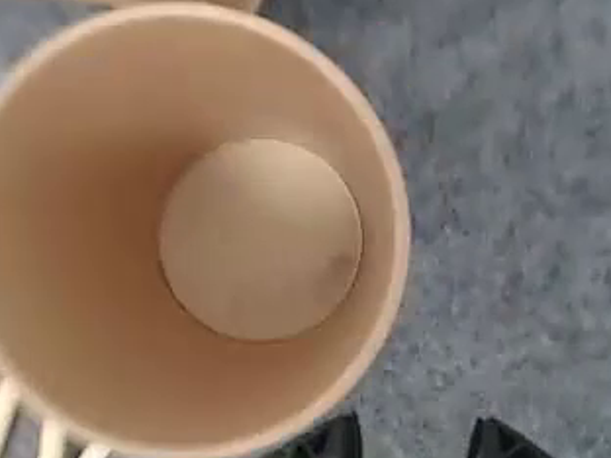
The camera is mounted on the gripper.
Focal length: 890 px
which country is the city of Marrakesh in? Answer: Marrakesh is in Morocco.
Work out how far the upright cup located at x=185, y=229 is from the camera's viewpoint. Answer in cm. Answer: 23.2 centimeters
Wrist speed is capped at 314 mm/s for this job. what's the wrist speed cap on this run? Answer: The wrist speed is capped at 314 mm/s.
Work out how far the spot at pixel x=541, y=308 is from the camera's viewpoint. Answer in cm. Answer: 22.5 centimeters
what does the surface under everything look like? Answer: It's a grey, mottled surface with darker speckles.
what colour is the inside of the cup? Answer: Tan, or light brown
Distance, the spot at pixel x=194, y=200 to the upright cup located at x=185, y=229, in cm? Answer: 0.8 centimeters
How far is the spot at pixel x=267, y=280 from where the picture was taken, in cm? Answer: 23.0 centimeters
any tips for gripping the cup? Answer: Pinch the wall lightly with one finger inside the rim and one outside, so it doesn't get crushed.
